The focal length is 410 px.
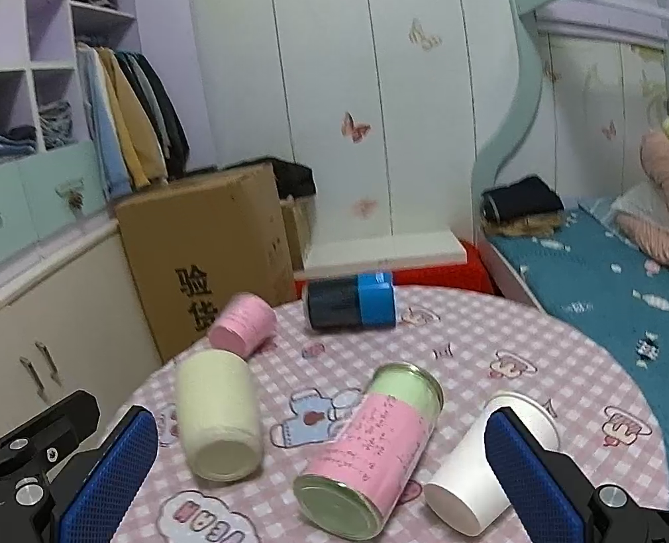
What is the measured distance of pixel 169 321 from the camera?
123.4 cm

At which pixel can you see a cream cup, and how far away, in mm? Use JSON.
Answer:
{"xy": [216, 420], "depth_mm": 289}

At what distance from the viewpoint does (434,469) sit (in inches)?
11.50

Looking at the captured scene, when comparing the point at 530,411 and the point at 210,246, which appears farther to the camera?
the point at 210,246

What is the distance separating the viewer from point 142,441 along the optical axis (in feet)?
0.31

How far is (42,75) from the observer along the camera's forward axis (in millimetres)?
941

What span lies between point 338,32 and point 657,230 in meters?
1.46

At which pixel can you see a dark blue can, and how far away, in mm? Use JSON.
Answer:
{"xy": [350, 300], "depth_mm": 486}

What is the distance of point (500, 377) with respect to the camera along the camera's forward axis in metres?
0.38

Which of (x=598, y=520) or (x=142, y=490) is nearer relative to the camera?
(x=598, y=520)

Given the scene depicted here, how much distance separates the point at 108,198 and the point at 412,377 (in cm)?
126.0

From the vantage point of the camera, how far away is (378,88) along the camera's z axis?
158.5 cm

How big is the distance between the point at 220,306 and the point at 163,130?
77.1 cm

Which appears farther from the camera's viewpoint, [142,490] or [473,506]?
[142,490]

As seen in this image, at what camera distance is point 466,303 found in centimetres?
53.2

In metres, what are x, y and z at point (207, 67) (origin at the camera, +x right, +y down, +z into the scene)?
(-0.540, -0.900, 1.567)

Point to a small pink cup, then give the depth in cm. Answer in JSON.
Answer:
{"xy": [244, 321], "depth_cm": 47.2}

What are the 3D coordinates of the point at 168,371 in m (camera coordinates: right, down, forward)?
(-0.208, 0.125, 0.473)

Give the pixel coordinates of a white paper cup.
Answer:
[486, 478]

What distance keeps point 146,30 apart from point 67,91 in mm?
568

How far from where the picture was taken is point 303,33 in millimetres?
1504
